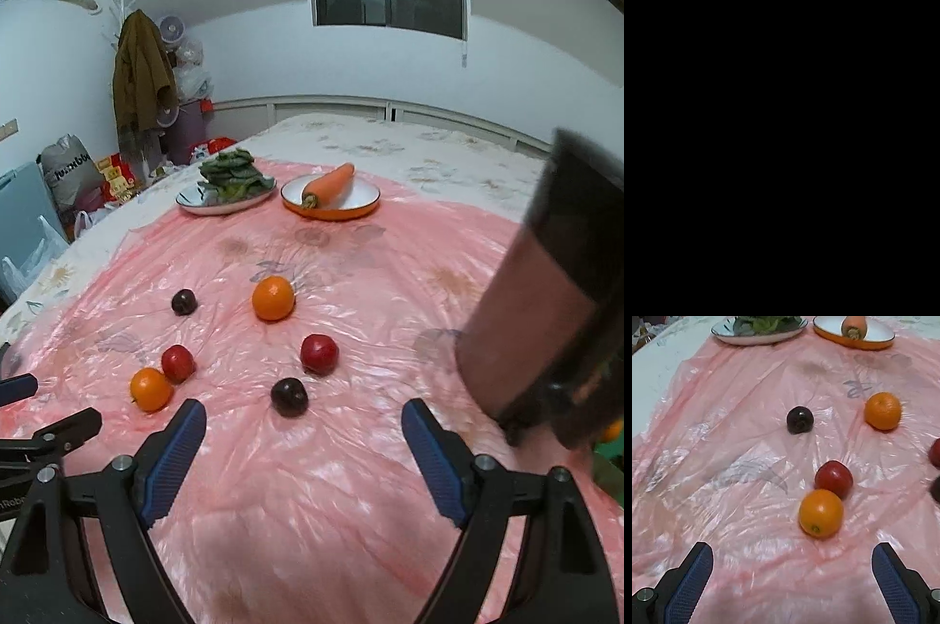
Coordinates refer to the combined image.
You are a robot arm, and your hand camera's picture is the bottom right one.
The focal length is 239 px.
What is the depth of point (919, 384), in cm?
30.7
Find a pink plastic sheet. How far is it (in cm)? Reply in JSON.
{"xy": [719, 437], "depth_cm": 23.4}
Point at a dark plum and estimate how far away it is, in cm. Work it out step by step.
Position in the image: (800, 420)
Endpoints: (798, 405), (802, 433)
Size in pixels = sqrt((802 - 798)^2 + (433 - 405)^2) = 28 px
Real size: about 2.9 cm
Distance = focal length * real size / size in pixels = 239 * 2.9 / 28 = 24.8 cm
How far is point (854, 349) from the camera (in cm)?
36.8
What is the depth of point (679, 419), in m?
0.248
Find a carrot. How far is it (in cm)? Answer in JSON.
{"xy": [854, 330], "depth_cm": 34.9}
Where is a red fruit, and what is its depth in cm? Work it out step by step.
Position in the image: (834, 479)
Endpoints: (817, 470), (852, 486)
Size in pixels = sqrt((852 - 817)^2 + (486 - 470)^2) = 38 px
Real size: about 3.4 cm
Distance = focal length * real size / size in pixels = 239 * 3.4 / 38 = 21.4 cm
